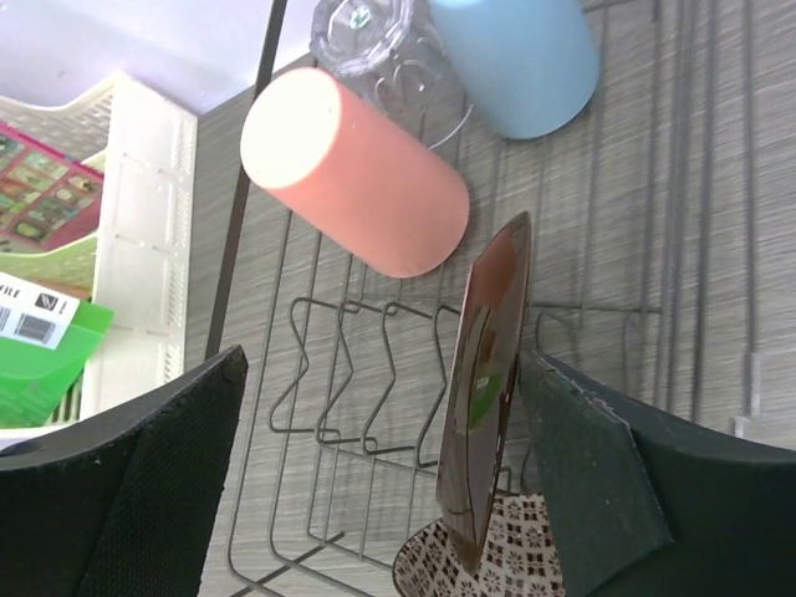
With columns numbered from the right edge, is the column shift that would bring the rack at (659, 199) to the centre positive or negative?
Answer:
positive
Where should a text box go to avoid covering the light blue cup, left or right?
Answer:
left
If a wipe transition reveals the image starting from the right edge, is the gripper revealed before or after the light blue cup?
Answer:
after
